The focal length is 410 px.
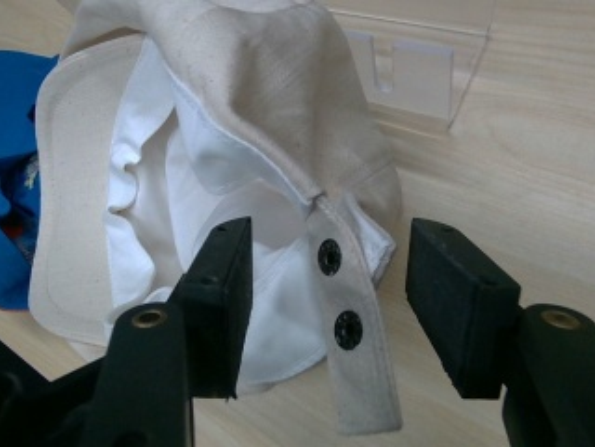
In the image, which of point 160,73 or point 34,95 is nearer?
point 160,73

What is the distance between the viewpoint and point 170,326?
0.066m

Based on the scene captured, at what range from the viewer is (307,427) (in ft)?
0.694

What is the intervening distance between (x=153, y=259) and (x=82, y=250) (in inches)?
1.94

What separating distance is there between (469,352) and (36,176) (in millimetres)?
347

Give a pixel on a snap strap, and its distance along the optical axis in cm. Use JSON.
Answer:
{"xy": [350, 336], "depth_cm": 10.5}

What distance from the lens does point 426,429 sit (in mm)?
195

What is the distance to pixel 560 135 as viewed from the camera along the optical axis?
0.688 ft

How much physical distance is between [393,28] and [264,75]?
17.7cm

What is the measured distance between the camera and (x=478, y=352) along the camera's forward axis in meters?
0.073

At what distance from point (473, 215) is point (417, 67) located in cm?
8.2

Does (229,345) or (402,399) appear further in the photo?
(402,399)

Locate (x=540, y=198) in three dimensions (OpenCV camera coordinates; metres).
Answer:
(0.124, -0.013, 0.205)

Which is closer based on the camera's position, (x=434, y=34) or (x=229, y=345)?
(x=229, y=345)

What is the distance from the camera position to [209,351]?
0.075 m

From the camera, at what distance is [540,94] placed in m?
0.218

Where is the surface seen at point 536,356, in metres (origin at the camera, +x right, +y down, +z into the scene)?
(0.036, 0.020, 0.061)

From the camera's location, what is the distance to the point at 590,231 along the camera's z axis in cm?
19.4
